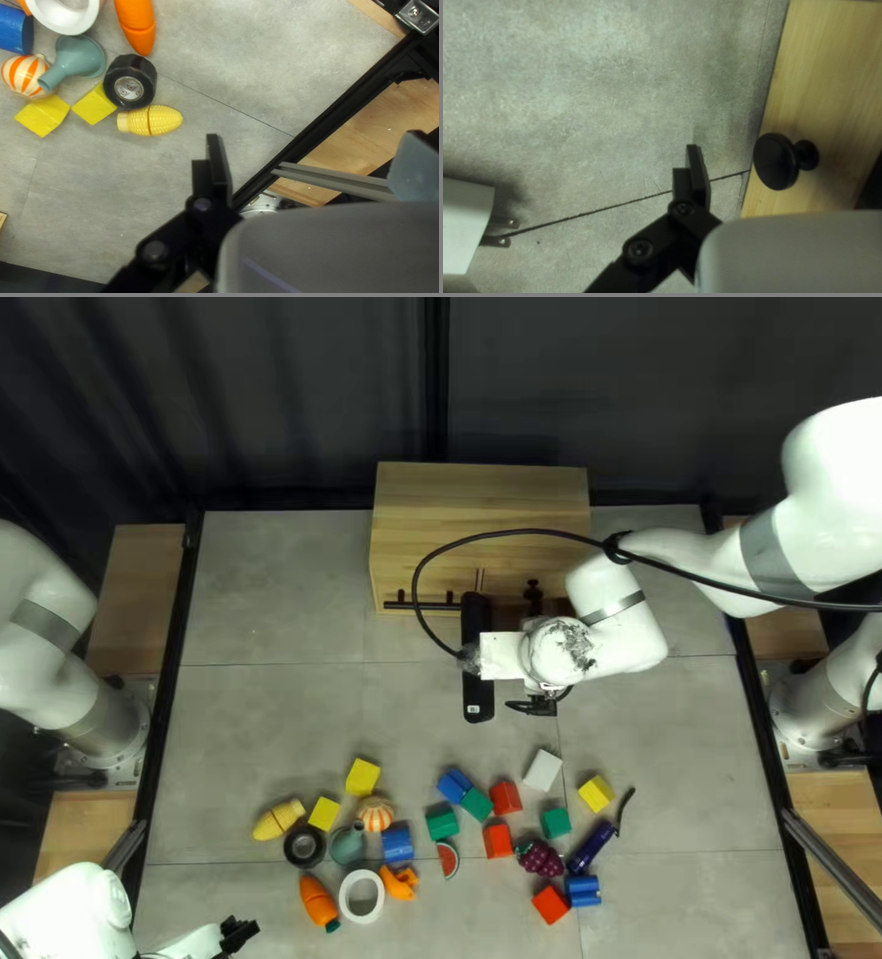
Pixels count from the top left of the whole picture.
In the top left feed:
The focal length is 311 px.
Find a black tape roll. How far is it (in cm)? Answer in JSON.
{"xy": [129, 81], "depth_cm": 32.9}
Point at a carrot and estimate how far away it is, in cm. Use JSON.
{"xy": [134, 16], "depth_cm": 27.9}
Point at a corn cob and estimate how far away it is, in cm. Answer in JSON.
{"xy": [150, 120], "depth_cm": 36.2}
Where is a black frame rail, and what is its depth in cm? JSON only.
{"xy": [336, 111], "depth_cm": 36.8}
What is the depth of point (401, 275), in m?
0.064
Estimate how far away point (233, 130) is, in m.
0.412
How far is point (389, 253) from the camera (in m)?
0.069
